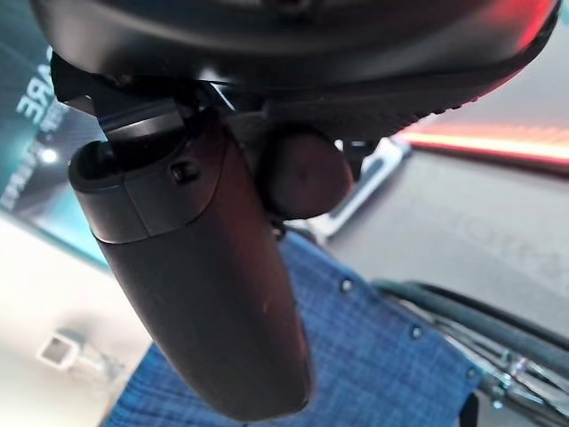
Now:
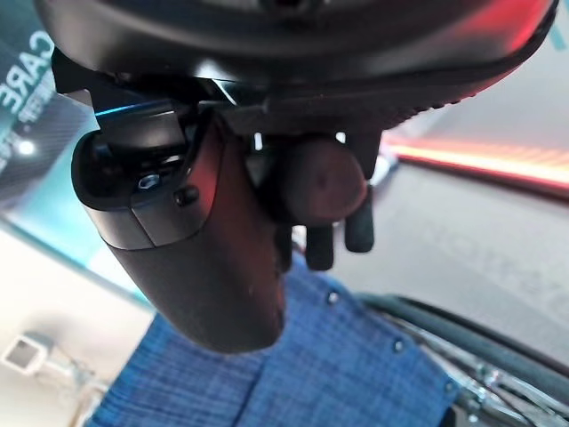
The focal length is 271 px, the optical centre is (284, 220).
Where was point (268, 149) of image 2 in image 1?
moved
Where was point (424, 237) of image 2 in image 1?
[439, 224]
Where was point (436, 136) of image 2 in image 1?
[448, 120]
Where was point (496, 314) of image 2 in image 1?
[514, 298]
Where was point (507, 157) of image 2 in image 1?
[522, 137]
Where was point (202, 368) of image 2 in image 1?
hidden
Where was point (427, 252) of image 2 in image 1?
[442, 239]
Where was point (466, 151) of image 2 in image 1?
[480, 134]
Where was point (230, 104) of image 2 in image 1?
on the gripper
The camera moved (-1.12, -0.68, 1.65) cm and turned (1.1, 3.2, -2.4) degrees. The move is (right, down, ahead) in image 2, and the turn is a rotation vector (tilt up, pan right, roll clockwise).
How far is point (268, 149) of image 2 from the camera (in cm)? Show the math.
In image 1: it moved, so can't triangulate
Depth by eye: about 7.7 cm
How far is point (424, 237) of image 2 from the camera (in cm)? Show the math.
In image 1: (439, 224)
Lens distortion: small
Without the rotation = (439, 224) rotated by (-1.1, -3.2, 2.4) degrees = (419, 235)
Disparity in x = 419 - 424 = -5 px, too small to triangulate
Depth by eye: about 107.2 cm
